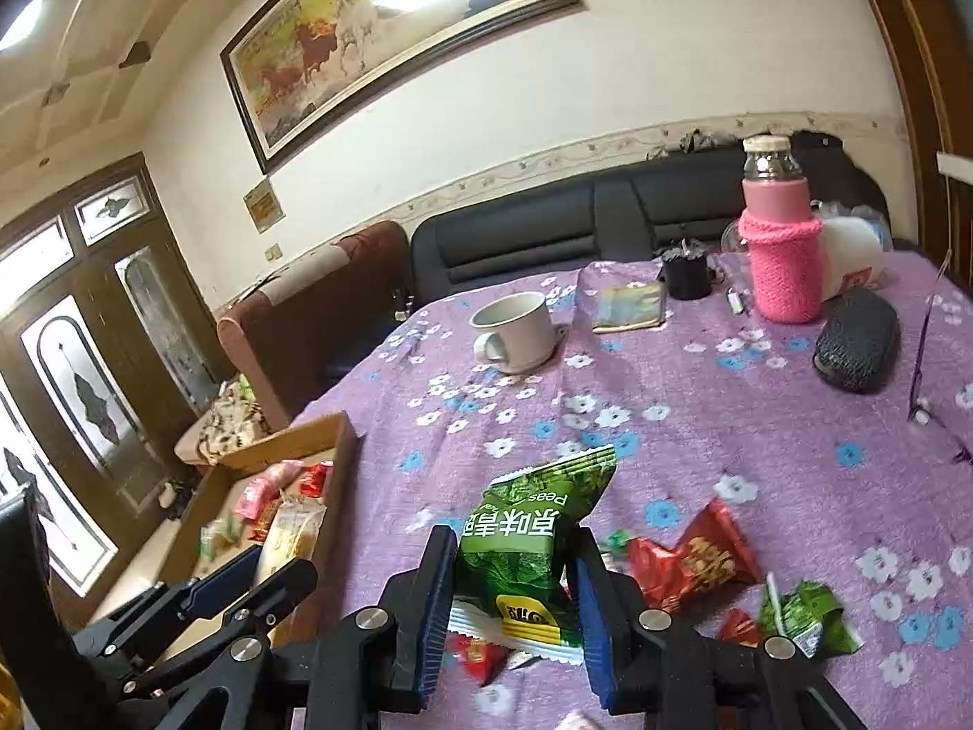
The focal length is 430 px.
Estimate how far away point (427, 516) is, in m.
0.312
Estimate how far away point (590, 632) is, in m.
0.082
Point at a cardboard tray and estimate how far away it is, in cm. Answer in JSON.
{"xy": [177, 569], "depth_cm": 32.1}
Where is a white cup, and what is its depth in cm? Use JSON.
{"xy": [515, 329], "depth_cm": 41.5}
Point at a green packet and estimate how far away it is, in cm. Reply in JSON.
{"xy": [512, 556], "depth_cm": 10.1}
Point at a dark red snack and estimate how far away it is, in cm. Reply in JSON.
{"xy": [711, 553], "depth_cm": 18.4}
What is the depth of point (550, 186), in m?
1.414
